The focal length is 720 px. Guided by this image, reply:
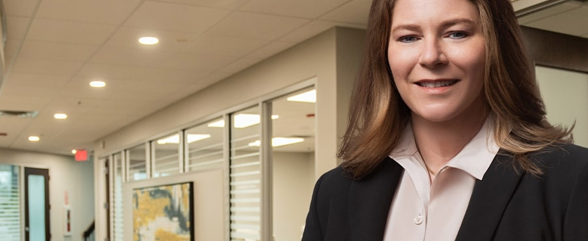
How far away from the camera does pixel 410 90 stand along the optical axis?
2.80 ft

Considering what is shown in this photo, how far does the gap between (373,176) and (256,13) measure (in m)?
3.80

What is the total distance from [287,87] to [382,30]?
4915mm

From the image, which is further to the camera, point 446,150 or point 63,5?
point 63,5

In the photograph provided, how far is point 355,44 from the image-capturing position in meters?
5.09

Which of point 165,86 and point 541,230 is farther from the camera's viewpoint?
point 165,86

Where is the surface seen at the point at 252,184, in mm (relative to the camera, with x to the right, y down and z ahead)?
(-373, 573, 6485)

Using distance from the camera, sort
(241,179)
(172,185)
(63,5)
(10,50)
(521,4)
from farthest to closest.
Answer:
1. (172,185)
2. (241,179)
3. (10,50)
4. (63,5)
5. (521,4)

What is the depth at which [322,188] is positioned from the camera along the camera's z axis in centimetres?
97

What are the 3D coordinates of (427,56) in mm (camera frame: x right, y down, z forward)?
(148, -71, 816)

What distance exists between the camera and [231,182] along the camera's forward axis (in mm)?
6975

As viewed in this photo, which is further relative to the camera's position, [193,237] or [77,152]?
[77,152]

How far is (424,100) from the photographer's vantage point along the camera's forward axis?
2.76 ft

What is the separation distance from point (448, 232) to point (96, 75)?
247 inches

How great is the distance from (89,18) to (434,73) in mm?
4181

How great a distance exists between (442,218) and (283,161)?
43.9ft

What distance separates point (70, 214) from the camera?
16424mm

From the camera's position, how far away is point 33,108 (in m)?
8.90

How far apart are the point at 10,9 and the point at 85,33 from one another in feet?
2.36

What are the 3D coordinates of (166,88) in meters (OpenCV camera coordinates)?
(-1.35, -0.34, 7.61)

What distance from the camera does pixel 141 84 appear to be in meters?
7.27

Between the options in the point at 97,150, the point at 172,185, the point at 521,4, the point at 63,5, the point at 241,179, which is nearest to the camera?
the point at 521,4

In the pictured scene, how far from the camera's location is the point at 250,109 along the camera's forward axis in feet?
21.8
